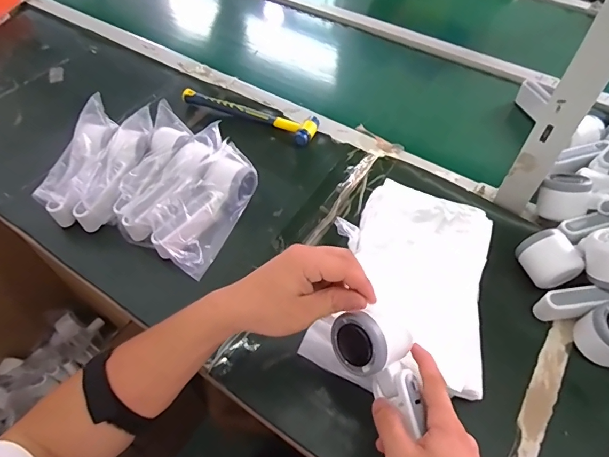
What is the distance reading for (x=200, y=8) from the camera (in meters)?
1.937

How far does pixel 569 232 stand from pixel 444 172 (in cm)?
18.8

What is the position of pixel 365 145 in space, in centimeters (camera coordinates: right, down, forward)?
(10.0, -13.6, 68.6)

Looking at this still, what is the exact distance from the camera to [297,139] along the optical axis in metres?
0.673

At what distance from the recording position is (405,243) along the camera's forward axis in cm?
50.5

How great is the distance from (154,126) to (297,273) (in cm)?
38.8

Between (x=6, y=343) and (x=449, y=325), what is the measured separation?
955mm

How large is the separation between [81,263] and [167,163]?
0.180 meters

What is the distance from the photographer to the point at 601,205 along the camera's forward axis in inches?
20.86

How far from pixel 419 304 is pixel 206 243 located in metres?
0.282

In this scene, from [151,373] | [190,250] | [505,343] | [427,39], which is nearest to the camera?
[151,373]

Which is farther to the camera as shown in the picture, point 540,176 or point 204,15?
point 204,15

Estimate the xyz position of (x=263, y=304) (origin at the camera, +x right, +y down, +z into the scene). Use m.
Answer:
(-0.034, 0.063, 0.347)

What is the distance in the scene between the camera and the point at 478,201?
0.592 metres

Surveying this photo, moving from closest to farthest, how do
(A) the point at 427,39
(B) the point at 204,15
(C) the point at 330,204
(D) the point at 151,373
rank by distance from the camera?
(D) the point at 151,373 → (C) the point at 330,204 → (A) the point at 427,39 → (B) the point at 204,15

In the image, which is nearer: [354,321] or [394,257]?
[354,321]

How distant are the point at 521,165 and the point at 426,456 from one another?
0.378 metres

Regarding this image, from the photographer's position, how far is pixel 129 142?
0.591 meters

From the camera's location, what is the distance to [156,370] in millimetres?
352

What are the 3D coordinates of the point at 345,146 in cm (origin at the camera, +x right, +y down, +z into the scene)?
(6.6, -13.4, 68.1)

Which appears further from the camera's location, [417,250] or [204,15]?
[204,15]

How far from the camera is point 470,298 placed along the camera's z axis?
1.565 ft

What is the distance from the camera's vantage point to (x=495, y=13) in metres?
2.434
